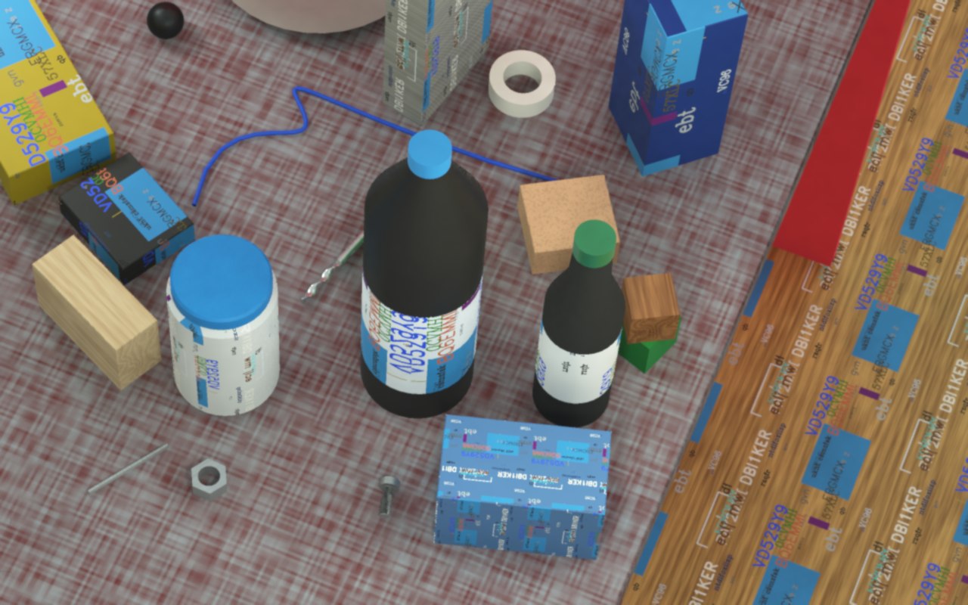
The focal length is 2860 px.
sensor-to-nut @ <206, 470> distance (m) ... 2.2
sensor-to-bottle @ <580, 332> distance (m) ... 2.1
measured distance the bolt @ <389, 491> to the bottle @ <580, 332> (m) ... 0.2
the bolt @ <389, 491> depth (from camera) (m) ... 2.2
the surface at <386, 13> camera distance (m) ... 2.2
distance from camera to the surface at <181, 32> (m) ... 2.4
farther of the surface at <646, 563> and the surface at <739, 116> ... surface at <646, 563>
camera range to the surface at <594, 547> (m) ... 2.1
